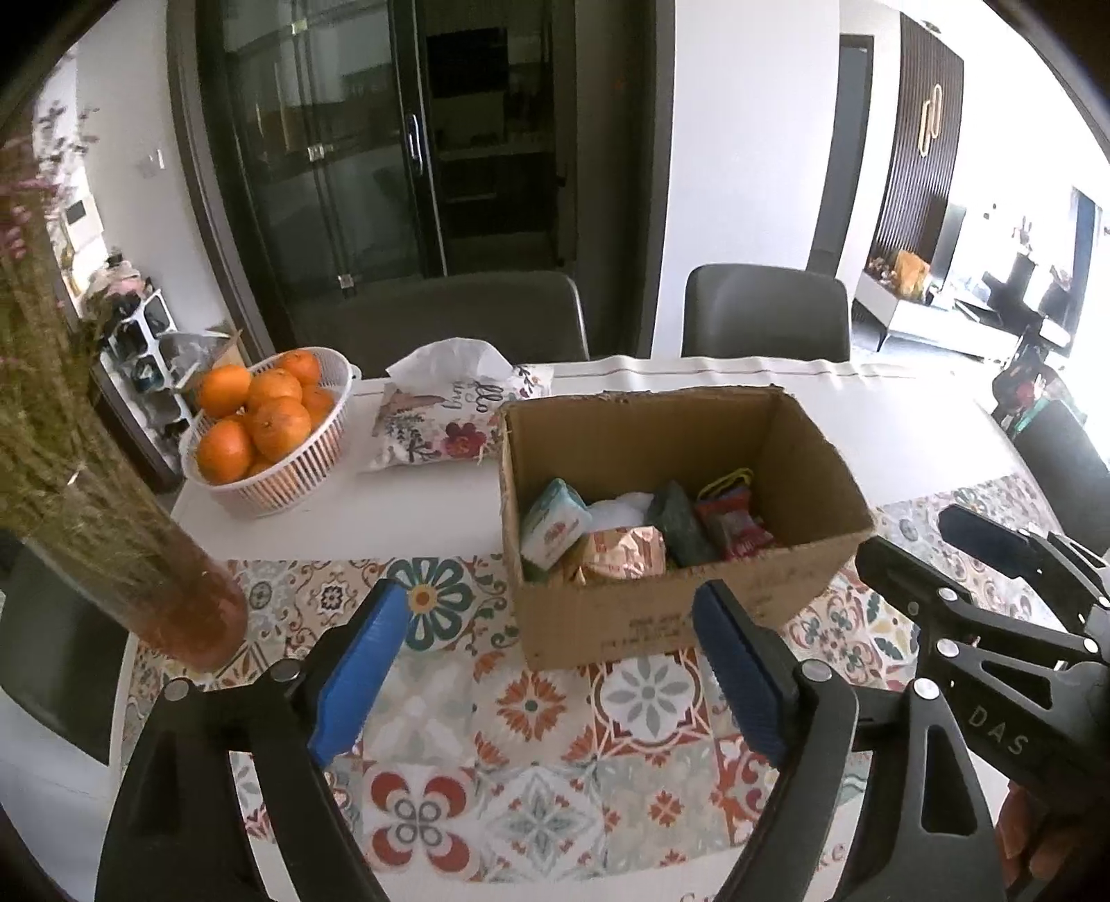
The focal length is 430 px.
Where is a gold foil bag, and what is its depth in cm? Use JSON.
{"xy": [620, 551], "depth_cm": 27.9}
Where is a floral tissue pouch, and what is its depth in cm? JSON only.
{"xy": [447, 415], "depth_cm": 44.0}
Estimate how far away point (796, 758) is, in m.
0.052
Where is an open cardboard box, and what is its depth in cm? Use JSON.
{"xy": [624, 624], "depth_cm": 25.1}
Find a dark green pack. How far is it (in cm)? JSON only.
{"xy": [680, 523], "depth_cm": 31.6}
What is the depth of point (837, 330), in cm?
64.2
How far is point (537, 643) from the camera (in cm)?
26.2
